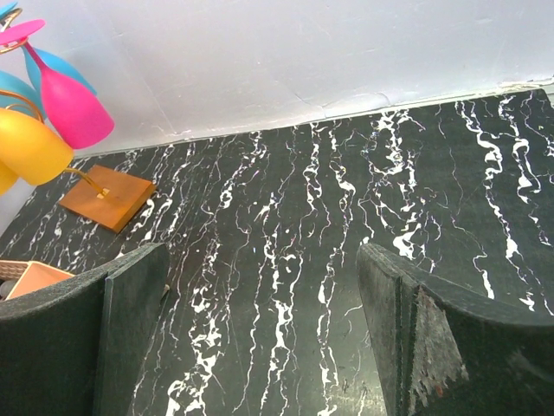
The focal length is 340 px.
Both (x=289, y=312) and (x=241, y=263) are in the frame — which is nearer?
(x=289, y=312)

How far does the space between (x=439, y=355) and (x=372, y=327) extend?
50 mm

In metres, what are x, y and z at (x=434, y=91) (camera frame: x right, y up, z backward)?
(0.289, 0.219, -0.620)

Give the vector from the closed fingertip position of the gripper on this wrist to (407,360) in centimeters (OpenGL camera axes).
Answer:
(4.5, -2.6, 5.3)

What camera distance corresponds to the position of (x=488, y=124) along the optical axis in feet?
1.77

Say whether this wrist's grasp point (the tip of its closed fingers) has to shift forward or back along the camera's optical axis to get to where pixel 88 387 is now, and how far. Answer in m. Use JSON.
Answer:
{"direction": "back", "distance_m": 0.062}

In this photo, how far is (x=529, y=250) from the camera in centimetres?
40.6

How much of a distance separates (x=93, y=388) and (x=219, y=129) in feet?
2.30

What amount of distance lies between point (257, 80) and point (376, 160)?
0.28 metres

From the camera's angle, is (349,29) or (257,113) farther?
(257,113)

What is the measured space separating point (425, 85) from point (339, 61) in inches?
6.46

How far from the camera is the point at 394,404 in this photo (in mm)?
107

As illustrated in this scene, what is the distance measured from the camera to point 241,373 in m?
0.42

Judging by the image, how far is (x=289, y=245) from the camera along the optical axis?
0.52 metres

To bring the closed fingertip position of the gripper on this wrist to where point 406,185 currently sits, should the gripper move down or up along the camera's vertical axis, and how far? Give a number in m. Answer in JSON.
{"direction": "up", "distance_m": 0.057}

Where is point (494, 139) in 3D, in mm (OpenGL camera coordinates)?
(333, 109, -518)

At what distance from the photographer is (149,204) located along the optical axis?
2.220ft

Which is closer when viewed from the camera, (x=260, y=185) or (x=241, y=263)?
(x=241, y=263)

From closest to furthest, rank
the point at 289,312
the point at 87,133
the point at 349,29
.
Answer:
the point at 289,312 < the point at 87,133 < the point at 349,29

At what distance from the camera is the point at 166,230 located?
24.20 inches

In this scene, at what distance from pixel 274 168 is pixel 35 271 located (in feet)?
1.40

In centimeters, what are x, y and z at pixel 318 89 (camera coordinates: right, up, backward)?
(8.0, 23.4, -65.4)

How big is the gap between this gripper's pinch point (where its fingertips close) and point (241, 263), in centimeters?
38.1

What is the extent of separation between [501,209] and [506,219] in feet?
0.06

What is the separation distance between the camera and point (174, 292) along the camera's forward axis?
20.75 inches

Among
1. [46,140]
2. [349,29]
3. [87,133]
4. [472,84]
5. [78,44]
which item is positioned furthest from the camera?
[78,44]

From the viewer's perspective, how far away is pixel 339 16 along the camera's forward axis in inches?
21.63
